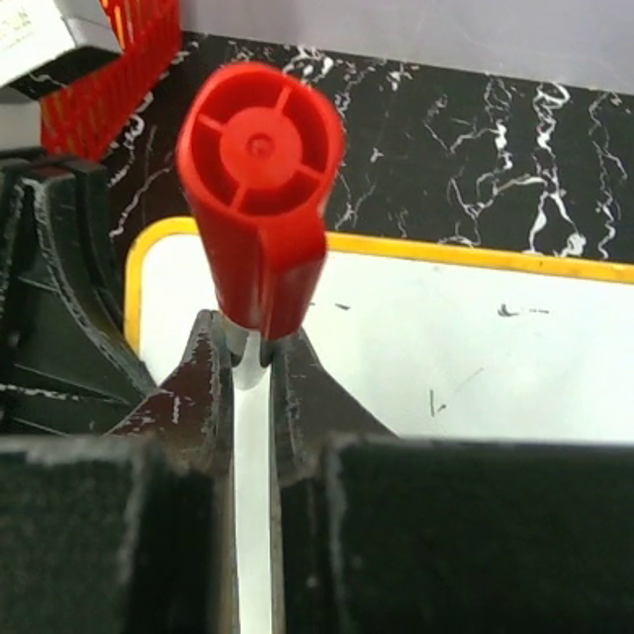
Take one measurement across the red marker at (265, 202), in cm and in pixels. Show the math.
True size ≈ 1.4 cm
Edge pixels: (183, 188), (323, 212)
Apparent size = sqrt((323 - 183)^2 + (212 - 188)^2) = 142 px
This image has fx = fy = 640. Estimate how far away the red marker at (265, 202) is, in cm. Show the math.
Depth = focal length * true size / apparent size = 640 * 1.4 / 142 = 6.3 cm
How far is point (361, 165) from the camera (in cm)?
49.7
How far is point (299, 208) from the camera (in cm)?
6.3
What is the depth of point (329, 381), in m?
0.104
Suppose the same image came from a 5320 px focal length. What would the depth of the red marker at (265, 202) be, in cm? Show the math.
Depth = focal length * true size / apparent size = 5320 * 1.4 / 142 = 52.5 cm
